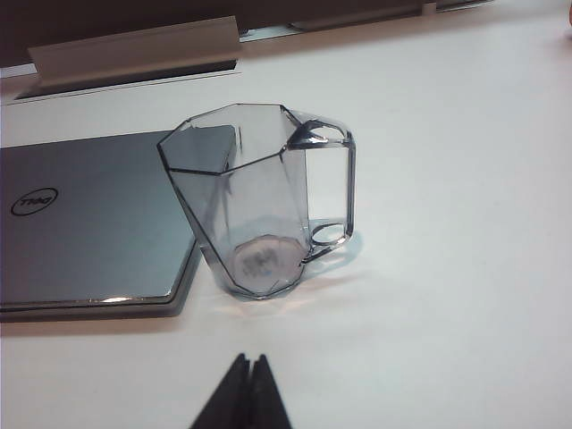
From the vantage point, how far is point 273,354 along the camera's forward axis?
0.751 feet

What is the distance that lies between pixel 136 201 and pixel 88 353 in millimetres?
130

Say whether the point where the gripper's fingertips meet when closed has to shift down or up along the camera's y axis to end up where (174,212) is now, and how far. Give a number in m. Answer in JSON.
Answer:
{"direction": "up", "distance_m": 0.038}

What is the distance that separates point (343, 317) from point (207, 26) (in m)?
0.596

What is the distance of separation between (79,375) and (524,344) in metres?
0.247

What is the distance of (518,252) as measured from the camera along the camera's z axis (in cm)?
26.1

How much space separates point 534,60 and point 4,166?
0.608 meters

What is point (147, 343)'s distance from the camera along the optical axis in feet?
0.812

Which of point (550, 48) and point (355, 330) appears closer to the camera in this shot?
point (355, 330)

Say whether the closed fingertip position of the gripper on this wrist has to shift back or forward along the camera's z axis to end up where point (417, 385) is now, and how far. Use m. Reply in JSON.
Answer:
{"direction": "forward", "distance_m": 0.108}

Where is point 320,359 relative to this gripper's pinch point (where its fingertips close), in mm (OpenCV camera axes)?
(25, 43, 126)

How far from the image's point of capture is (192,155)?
251mm

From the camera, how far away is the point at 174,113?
0.526m

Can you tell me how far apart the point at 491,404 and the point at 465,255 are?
9.8 cm

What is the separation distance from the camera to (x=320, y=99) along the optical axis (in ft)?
1.608

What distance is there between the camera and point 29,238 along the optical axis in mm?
319

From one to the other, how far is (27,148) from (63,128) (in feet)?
0.322

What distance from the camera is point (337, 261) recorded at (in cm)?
27.8

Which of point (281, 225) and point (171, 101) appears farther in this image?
point (171, 101)

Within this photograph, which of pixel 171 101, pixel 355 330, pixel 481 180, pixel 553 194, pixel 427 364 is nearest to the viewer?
pixel 427 364

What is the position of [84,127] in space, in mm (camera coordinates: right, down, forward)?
(-270, -112, 534)

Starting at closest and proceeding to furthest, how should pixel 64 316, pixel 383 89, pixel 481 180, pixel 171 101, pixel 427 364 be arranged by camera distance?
1. pixel 427 364
2. pixel 64 316
3. pixel 481 180
4. pixel 383 89
5. pixel 171 101

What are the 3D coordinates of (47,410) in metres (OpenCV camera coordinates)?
(-0.133, 0.108, 0.222)

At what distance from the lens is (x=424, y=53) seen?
0.557 meters

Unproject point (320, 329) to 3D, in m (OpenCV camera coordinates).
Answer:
(0.017, 0.068, 0.237)

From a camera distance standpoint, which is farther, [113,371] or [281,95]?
[281,95]

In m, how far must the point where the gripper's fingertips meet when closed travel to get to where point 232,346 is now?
0.149
